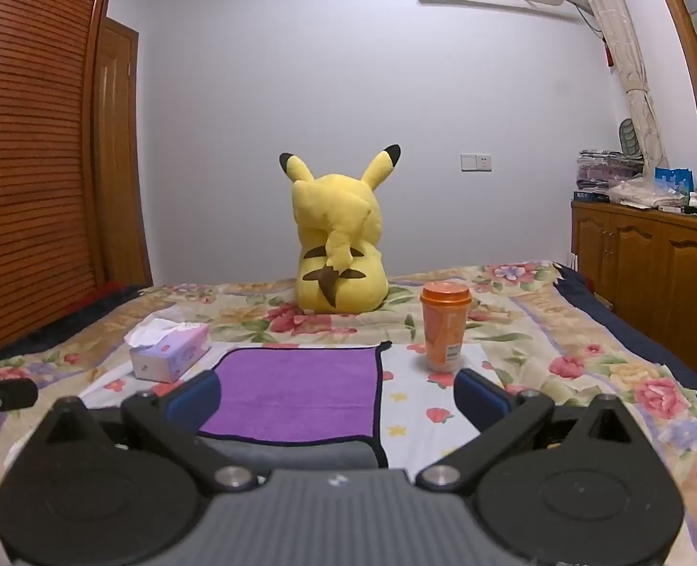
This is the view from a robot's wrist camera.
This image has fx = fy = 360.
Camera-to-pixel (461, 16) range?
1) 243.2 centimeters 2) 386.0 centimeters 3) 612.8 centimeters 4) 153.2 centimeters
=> 4
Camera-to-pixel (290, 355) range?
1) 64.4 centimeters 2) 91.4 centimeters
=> 1
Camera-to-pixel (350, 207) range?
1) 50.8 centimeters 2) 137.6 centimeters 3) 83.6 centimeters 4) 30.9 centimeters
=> 3
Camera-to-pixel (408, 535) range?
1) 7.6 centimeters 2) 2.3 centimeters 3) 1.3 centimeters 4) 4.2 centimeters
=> 4
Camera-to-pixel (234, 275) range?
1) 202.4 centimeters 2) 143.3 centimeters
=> 1
